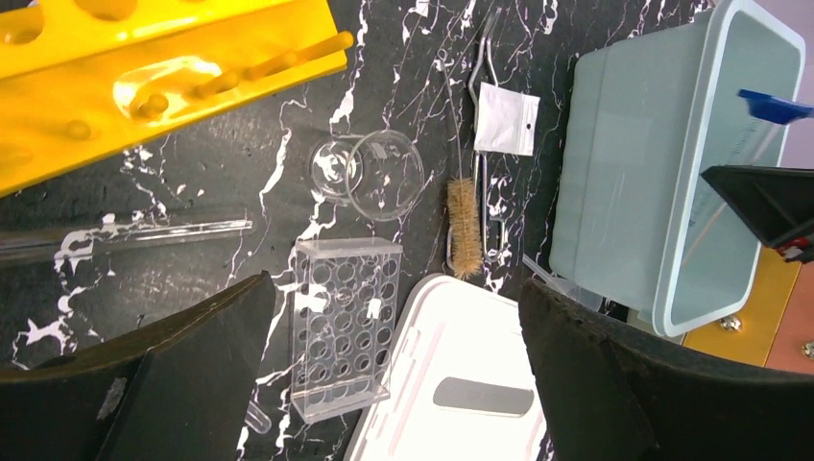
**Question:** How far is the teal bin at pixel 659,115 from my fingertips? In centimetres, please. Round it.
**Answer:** 33 centimetres

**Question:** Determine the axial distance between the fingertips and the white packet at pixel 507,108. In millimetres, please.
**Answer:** 263 millimetres

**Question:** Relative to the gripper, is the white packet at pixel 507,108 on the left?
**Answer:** No

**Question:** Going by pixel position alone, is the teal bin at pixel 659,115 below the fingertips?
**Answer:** No

